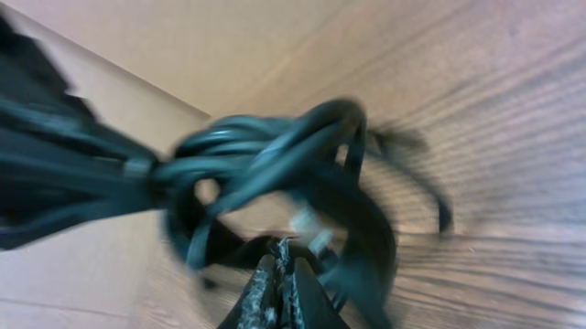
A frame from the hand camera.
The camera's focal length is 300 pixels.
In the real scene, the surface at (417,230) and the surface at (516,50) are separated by 15.3 centimeters, point to point.
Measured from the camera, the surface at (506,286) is 16.7 centimeters away.
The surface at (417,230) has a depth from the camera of 22.4 centimeters.
